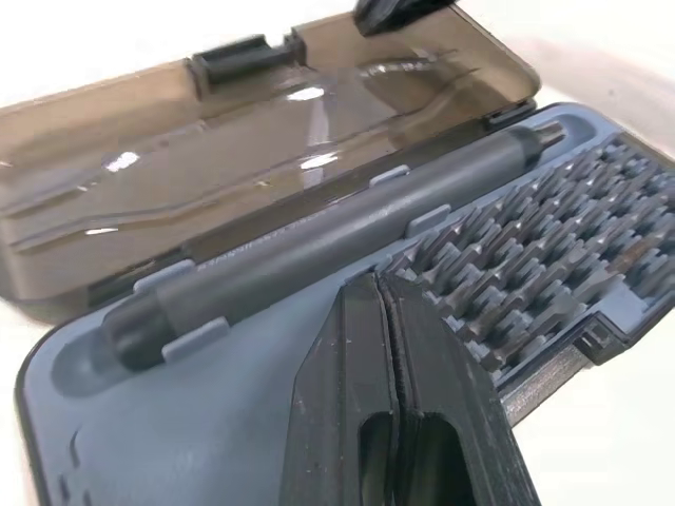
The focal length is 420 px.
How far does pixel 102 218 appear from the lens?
0.461ft

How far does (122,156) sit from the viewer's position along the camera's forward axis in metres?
0.159

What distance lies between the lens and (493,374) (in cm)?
10.5

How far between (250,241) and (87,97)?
0.372 feet

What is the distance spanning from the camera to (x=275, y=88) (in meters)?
0.187

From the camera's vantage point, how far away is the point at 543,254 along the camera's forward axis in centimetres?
12.3

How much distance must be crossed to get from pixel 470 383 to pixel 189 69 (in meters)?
0.186

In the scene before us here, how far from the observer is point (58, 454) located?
8.9cm

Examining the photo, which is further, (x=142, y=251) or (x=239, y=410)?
(x=142, y=251)

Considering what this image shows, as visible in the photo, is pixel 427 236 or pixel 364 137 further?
pixel 364 137

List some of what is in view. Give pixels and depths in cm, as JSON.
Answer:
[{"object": "grey driver", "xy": [338, 238], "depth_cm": 11.8}]

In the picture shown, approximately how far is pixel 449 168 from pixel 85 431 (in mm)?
124

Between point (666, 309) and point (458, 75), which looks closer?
point (666, 309)

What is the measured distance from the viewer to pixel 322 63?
196 millimetres

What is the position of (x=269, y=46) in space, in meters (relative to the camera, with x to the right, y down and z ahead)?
(-0.032, -0.099, 0.195)

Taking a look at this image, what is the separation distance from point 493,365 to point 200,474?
7.2 centimetres

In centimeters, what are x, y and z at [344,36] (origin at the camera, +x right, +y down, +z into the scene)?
(0.4, -10.5, 19.8)

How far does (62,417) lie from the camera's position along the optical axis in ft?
0.305
